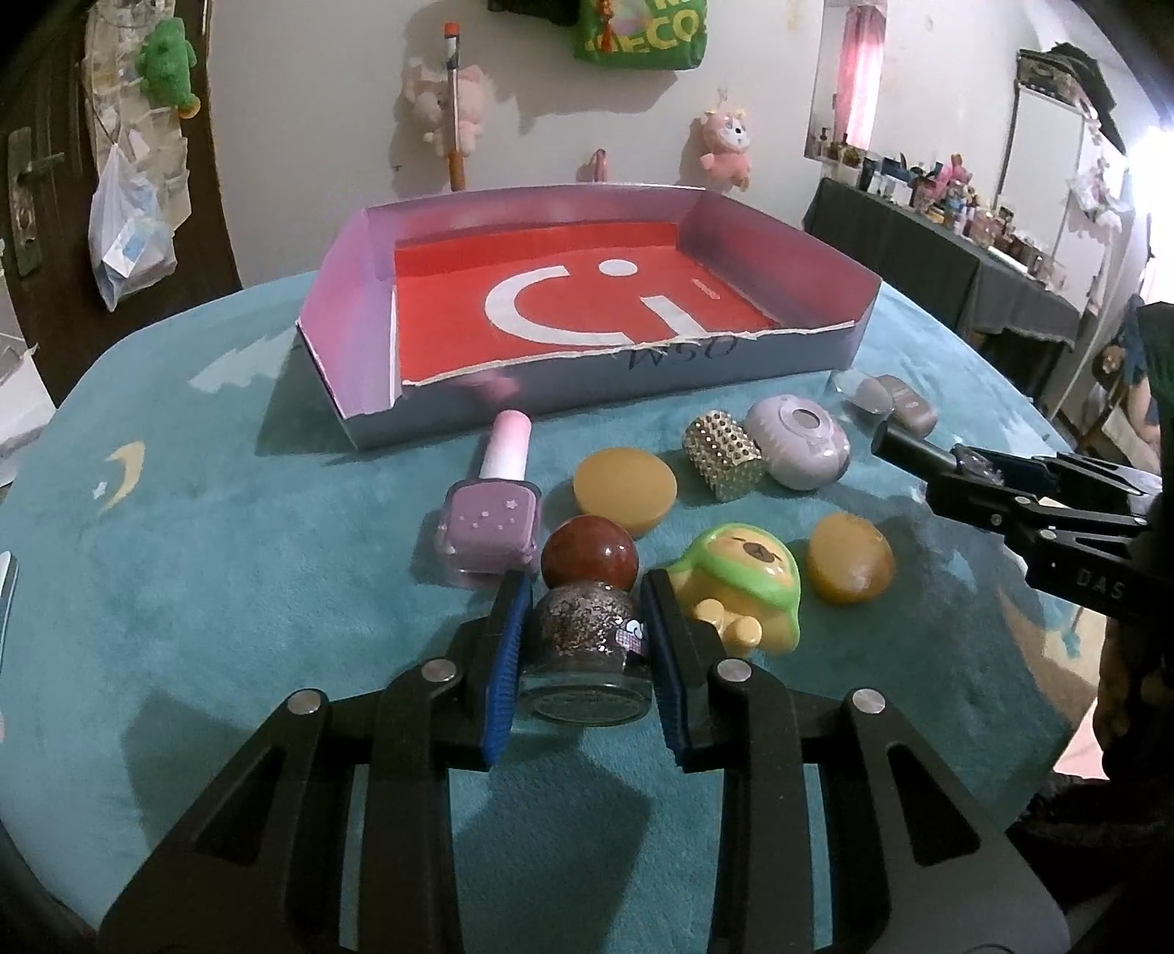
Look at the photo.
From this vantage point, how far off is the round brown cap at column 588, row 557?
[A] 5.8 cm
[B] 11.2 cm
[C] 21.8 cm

B

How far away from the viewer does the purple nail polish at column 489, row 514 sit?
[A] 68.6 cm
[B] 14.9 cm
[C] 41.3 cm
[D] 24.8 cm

B

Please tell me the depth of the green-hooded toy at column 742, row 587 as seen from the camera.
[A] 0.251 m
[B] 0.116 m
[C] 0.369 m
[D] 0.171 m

B

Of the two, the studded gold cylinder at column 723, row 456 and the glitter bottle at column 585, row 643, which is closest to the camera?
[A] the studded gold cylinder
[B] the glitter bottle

B

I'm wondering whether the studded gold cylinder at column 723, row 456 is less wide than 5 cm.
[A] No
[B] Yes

B

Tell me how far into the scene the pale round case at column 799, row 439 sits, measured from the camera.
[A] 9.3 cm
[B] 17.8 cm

B

